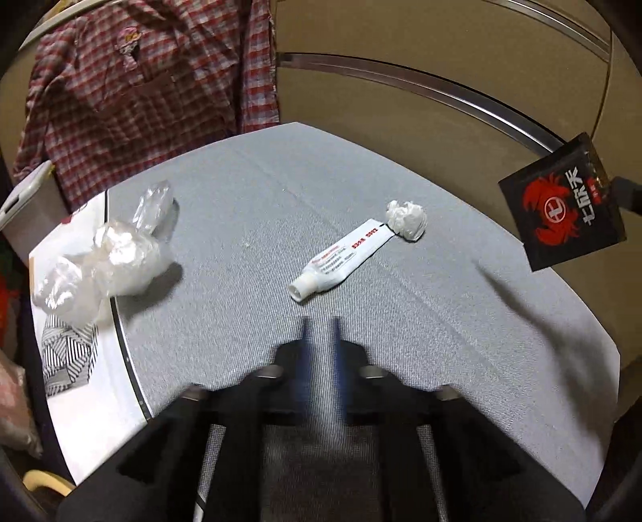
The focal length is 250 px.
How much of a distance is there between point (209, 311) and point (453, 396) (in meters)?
0.149

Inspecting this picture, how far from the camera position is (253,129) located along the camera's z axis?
0.528 metres

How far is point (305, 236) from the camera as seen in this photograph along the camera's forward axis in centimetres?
20.9

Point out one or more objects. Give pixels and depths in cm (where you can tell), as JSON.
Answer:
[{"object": "crumpled white paper wad", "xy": [406, 220], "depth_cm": 20.4}, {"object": "black snack wrapper", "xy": [562, 209]}]

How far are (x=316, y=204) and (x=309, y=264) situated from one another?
0.085m

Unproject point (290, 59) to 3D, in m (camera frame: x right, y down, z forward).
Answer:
(-0.065, -0.421, 0.384)

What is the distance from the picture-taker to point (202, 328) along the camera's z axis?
0.145 metres

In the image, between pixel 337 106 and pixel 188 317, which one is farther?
pixel 337 106

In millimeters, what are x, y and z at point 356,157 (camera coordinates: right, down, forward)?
(50, -149, 329)

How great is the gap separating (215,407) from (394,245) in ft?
0.620

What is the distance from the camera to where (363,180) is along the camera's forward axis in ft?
0.927

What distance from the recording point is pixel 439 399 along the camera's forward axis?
65mm

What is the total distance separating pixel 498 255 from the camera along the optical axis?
217mm

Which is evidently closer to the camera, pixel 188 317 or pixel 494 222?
pixel 188 317

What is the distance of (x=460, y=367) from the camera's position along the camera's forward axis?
138 mm

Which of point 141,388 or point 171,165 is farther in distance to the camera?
point 171,165

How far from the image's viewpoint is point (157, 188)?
194 mm

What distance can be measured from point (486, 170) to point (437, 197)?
83 millimetres
